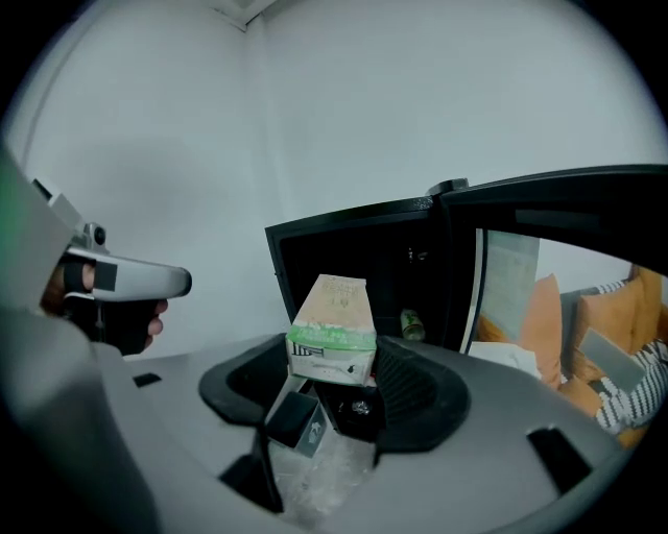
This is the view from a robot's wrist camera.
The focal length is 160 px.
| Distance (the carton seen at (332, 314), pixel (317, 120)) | 759 mm. |
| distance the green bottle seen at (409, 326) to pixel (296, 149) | 799 mm. |
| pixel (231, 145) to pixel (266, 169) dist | 215 mm. |
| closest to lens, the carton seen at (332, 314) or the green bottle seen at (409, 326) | The carton. |
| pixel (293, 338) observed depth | 85 mm. |
